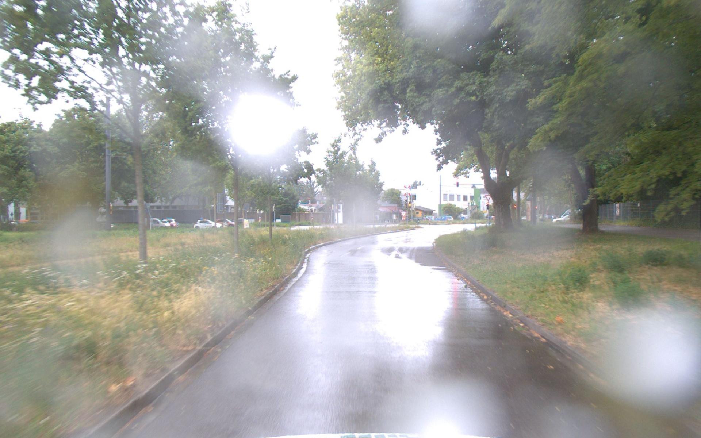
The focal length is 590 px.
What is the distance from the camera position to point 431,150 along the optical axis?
974 inches

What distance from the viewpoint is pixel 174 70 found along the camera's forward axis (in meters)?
9.72

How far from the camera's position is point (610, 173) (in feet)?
40.0

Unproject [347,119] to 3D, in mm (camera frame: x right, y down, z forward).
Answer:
(-426, -4454, 28823)

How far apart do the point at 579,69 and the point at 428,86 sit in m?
11.1

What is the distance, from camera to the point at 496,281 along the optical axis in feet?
42.5

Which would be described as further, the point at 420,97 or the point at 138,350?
the point at 420,97

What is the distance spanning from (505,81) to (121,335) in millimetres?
14928

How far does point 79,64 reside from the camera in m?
9.93

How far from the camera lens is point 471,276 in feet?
49.3

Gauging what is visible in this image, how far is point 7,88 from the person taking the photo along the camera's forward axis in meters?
9.00

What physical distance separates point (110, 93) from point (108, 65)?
498 mm

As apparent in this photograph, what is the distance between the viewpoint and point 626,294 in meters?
8.27

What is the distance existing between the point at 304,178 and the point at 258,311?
14654 mm

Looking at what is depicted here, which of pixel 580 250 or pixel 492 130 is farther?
pixel 492 130

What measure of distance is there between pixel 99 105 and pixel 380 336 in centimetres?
573

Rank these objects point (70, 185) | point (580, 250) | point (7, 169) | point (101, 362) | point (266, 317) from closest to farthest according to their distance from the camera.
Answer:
point (101, 362), point (266, 317), point (580, 250), point (7, 169), point (70, 185)

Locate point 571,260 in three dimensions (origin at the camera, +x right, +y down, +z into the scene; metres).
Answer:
(5.27, 1.05, 14.45)

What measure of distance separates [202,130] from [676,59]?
11.9m

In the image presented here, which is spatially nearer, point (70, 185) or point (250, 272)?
point (250, 272)

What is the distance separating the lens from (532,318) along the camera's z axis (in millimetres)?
8670

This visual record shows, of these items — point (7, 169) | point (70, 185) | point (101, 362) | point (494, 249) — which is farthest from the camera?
point (70, 185)

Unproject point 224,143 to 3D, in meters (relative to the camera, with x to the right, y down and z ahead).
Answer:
(-3.63, -1.87, 16.21)
